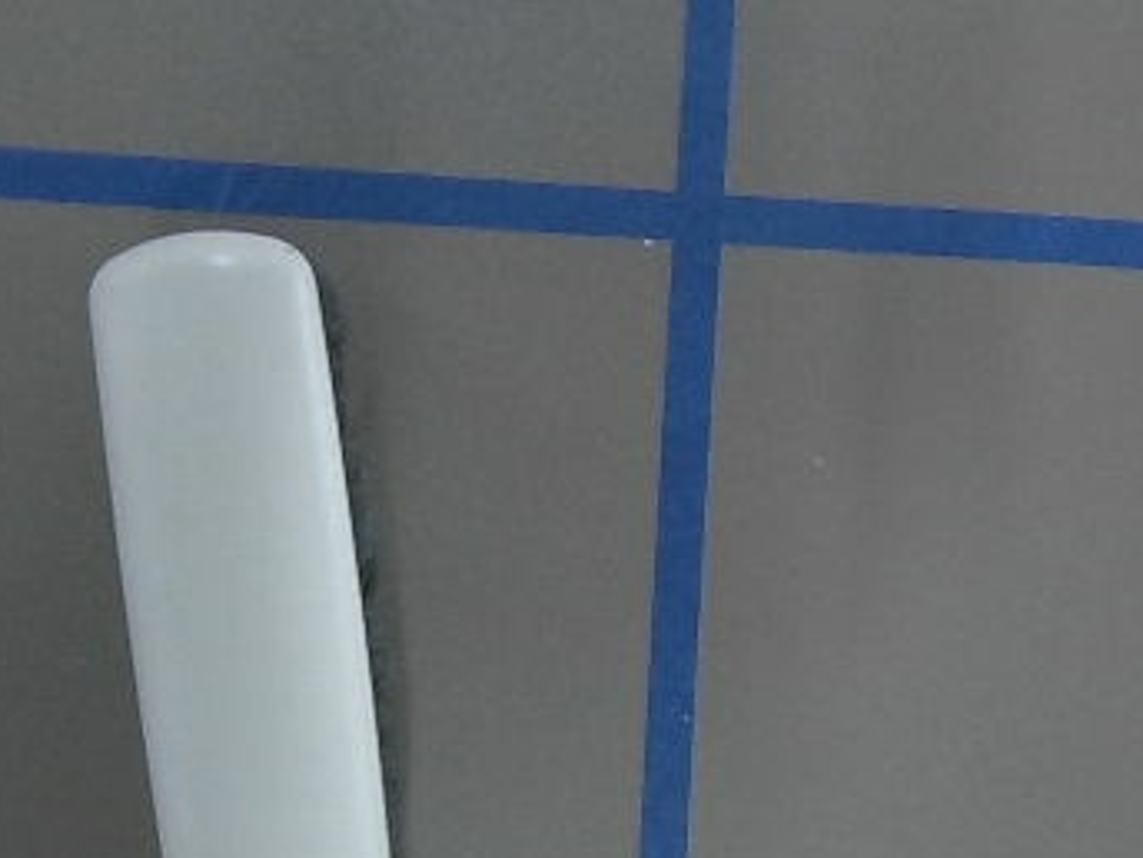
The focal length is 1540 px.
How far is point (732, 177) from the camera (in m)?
0.317
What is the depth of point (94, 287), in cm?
29.1
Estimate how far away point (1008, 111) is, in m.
0.322
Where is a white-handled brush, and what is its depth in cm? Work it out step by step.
Location: (207, 320)
Edge pixels: (160, 826), (381, 795)
Span in pixels = sqrt((381 - 160)**2 + (826 - 795)**2) = 223 px
Physical span ~ 4.2 cm
Depth = focal length * physical span / span in pixels = 1540 * 4.2 / 223 = 29.0 cm
